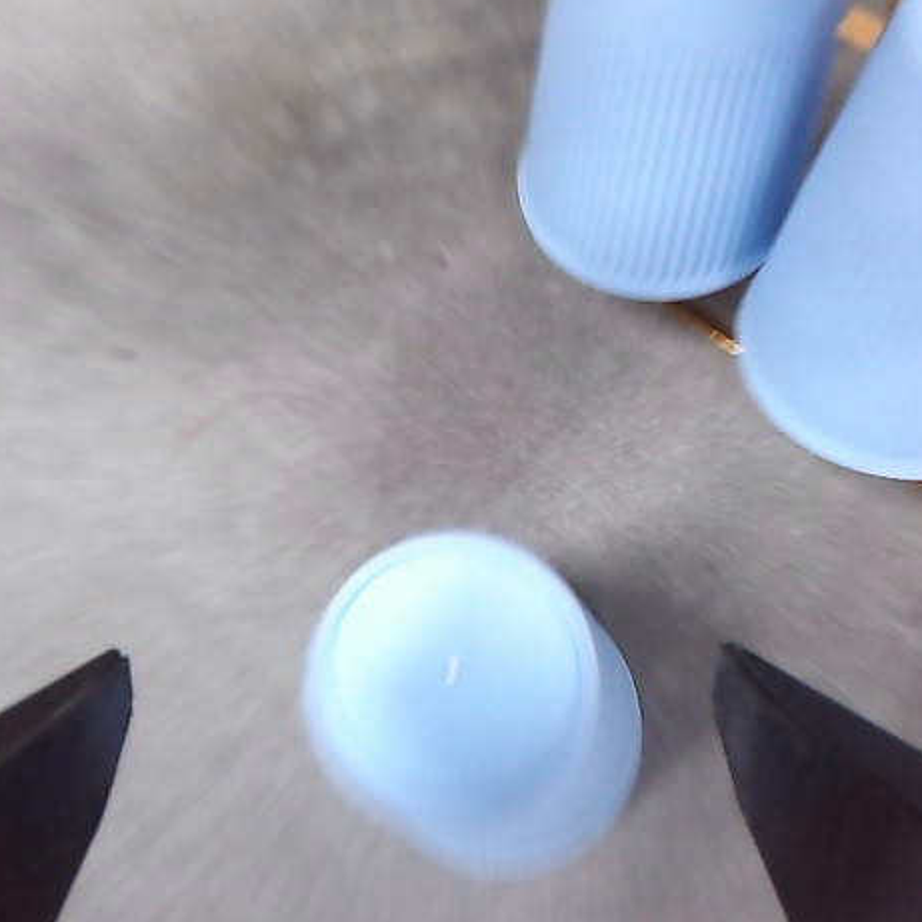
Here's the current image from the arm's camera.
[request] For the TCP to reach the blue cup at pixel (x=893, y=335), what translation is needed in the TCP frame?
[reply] Right 10.0 cm, up 2.7 cm and forward 8.6 cm.
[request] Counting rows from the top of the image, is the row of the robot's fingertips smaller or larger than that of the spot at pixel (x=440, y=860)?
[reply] Smaller.
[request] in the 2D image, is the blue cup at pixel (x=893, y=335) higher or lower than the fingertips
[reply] Higher.
